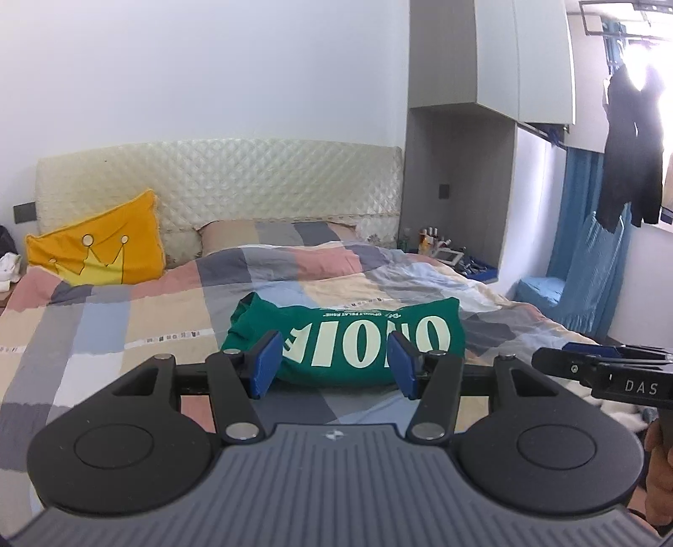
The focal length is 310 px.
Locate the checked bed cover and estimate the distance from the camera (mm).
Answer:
[126,320], 722 mm

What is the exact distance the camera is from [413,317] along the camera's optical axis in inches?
26.56

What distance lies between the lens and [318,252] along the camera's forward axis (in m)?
1.116

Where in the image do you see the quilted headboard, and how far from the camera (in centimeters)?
(219, 185), 121.3 centimeters

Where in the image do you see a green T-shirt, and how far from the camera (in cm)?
(345,341), 60.5 cm

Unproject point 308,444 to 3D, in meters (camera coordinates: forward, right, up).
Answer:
(0.057, -0.005, -0.037)

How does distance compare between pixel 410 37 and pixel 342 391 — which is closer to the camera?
pixel 342 391

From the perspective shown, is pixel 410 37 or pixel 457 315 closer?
pixel 457 315

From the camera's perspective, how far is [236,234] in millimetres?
1163

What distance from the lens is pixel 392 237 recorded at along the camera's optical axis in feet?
5.343

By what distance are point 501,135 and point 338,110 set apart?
2.794 feet

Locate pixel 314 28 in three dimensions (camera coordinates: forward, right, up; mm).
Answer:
(1211, -94, 1141)

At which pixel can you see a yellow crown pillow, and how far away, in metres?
(97, 248), 0.905 metres

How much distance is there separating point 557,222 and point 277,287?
184.2 cm

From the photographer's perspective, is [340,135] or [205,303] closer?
[205,303]

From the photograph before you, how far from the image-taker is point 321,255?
1107 mm

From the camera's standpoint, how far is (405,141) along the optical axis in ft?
5.066

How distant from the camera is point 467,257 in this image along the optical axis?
63.73 inches

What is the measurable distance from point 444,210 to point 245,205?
114.9 cm

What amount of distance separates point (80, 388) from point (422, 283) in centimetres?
105.7

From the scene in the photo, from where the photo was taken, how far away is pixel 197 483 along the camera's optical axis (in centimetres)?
4.3
